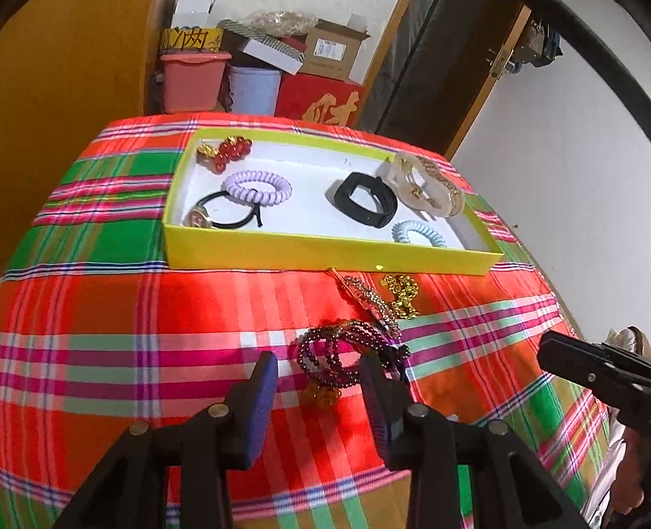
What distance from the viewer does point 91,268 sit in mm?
127

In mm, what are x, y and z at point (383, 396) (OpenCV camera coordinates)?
(20, 44, 84)

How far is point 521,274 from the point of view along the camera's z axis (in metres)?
0.282

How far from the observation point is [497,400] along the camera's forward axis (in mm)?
153

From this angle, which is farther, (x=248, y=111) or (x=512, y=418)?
(x=248, y=111)

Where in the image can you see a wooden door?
(479,64)

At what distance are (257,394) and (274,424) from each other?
0.135ft

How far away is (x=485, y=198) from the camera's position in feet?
5.588

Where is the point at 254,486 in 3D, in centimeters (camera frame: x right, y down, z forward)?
(-3.1, 9.6, 8.7)

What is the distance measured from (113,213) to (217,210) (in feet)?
0.283

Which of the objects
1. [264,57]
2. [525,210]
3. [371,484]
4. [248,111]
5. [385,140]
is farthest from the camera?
[525,210]

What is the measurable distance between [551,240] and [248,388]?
1904 mm

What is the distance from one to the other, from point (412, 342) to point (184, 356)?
5.32 inches

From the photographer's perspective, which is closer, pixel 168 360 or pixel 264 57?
pixel 168 360

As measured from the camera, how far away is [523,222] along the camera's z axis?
1465 mm

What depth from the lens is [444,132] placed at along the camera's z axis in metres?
1.712

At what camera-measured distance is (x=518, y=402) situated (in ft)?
0.511

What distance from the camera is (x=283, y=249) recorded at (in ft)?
0.517
